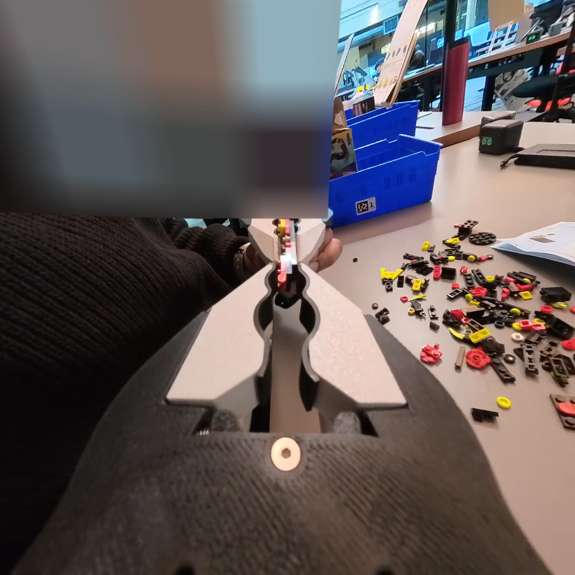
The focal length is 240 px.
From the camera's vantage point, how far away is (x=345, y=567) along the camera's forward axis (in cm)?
3.7

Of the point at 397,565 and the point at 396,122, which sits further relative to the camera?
the point at 396,122

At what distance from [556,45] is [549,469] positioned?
106.99 inches

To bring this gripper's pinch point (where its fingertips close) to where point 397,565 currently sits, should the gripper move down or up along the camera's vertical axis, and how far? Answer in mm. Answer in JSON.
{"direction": "down", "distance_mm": 57}

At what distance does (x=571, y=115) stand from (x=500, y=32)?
0.872 meters

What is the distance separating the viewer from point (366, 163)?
2.084 ft

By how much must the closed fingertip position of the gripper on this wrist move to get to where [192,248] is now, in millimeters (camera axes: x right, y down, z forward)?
(-139, -43, 202)

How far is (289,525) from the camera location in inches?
1.61

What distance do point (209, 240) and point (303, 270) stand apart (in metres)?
0.266

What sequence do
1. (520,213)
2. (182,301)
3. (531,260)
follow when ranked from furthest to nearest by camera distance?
(520,213)
(531,260)
(182,301)

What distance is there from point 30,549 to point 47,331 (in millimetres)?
144

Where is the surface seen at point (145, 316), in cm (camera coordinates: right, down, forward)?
(-12.3, 2.5, 20.8)

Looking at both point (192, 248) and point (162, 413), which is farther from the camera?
point (192, 248)

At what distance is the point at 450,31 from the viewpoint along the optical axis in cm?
118.2

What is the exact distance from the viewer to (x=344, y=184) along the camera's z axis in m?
0.470

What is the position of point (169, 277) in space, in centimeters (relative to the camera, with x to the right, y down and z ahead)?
(-11.5, -1.0, 23.4)

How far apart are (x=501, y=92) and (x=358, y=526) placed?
3.939 m

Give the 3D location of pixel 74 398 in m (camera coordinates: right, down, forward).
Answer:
(-0.136, 0.071, 0.154)

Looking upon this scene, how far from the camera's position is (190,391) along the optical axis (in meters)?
0.066

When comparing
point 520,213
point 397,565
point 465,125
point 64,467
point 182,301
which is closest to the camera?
point 397,565

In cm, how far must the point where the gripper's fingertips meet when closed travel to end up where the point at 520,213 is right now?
44.0

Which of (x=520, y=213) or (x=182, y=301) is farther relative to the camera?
(x=520, y=213)

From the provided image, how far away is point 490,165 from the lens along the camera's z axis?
0.549 metres

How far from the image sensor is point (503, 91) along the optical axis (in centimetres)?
251.0

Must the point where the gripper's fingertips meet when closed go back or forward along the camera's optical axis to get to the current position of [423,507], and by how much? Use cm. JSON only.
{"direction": "back", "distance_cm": 11.0}

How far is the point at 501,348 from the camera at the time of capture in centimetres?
22.0

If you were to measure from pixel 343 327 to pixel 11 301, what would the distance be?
0.595 ft
